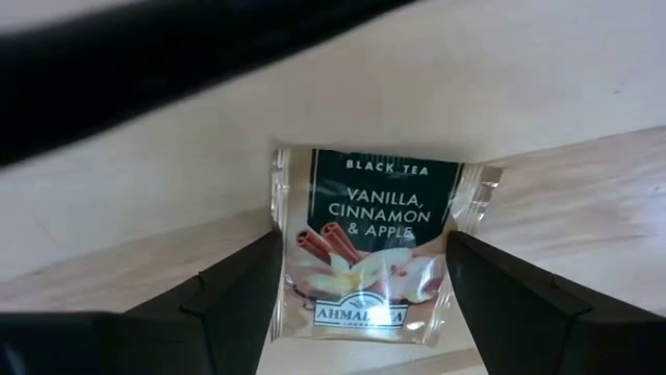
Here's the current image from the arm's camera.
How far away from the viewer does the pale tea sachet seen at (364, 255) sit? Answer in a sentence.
It's 10.9 cm away.
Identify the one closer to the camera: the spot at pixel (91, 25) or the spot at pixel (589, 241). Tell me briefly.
Going with the spot at pixel (91, 25).
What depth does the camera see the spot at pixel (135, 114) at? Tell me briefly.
Close to 8.2 cm.
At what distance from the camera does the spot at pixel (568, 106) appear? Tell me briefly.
Roughly 9.1 cm from the viewpoint.
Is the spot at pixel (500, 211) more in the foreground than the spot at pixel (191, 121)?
Nope.
